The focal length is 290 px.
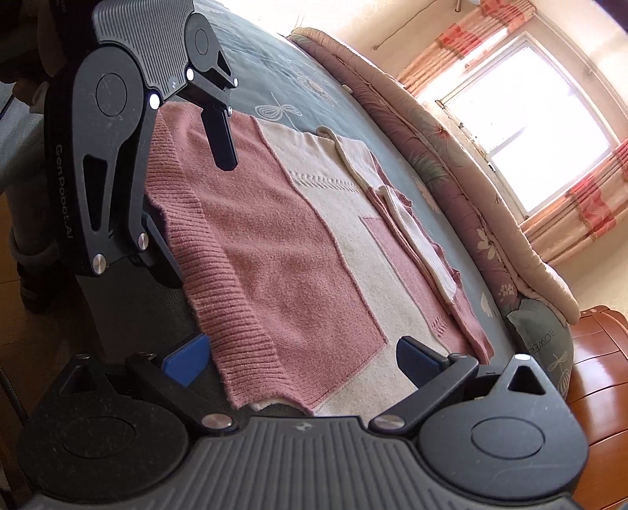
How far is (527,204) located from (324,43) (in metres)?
2.157

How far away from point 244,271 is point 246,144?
156 millimetres

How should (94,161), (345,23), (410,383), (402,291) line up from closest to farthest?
(94,161) → (410,383) → (402,291) → (345,23)

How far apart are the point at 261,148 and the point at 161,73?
196mm

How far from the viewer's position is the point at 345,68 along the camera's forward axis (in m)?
1.100

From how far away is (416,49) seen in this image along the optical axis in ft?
6.908

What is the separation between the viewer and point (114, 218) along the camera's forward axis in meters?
0.098

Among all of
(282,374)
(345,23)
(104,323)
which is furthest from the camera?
(345,23)

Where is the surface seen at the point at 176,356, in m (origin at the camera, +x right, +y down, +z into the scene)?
(-0.048, 0.032, 0.098)

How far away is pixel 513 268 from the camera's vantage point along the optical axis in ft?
2.875

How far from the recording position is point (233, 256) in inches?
7.50

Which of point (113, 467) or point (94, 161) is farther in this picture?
point (94, 161)

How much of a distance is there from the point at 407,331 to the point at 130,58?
317 millimetres

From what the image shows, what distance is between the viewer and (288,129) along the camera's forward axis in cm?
35.7

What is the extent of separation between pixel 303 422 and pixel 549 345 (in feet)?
3.410

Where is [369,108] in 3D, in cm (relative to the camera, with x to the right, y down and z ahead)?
(27.2, -66.7, 105.4)

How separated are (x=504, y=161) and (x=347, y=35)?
177.6 centimetres

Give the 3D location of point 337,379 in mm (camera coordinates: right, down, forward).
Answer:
(23, 77, 195)

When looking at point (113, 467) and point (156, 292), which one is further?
point (156, 292)

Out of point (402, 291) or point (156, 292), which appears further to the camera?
point (402, 291)

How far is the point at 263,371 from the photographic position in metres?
0.157

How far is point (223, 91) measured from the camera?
0.173 metres

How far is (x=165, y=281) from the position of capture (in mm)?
139
